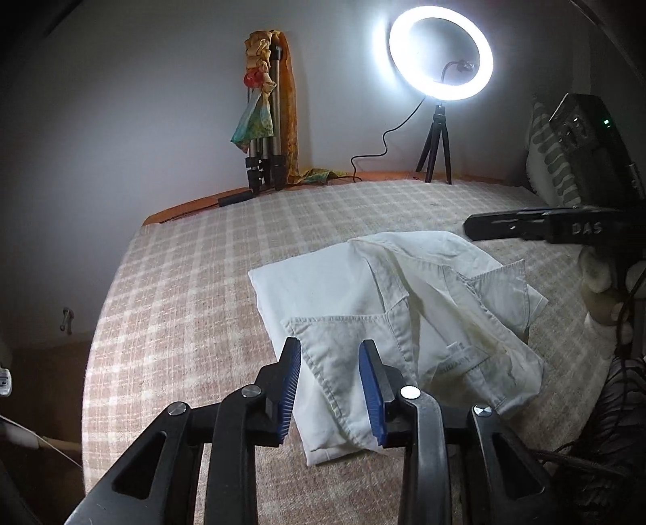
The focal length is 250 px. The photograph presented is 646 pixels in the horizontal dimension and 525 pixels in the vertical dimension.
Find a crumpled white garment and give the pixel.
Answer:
[363,291]

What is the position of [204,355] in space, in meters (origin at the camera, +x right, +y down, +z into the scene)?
(-0.111, 0.071, 0.200)

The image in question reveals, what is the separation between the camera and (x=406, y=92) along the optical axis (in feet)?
1.427

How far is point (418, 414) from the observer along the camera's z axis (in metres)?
0.064

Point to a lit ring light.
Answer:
(440, 53)

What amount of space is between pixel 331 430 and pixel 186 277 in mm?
251

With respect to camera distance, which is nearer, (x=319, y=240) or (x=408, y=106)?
(x=319, y=240)

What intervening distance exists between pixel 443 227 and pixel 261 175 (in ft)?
1.139

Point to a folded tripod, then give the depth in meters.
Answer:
(276, 80), 0.325 meters

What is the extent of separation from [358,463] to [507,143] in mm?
1008

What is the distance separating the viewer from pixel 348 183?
1.606ft

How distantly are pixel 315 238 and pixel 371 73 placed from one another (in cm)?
41.3

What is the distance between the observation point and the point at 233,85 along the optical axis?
0.338m

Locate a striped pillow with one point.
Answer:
(545, 162)

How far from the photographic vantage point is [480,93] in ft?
1.541

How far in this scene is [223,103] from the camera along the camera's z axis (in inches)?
14.00

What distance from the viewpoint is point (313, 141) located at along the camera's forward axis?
0.479 meters

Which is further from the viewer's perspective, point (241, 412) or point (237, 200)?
point (237, 200)

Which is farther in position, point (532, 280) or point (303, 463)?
point (532, 280)

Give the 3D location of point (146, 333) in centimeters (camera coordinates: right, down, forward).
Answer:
(-19.4, 6.0, 21.3)

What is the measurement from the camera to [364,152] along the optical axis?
0.527 meters
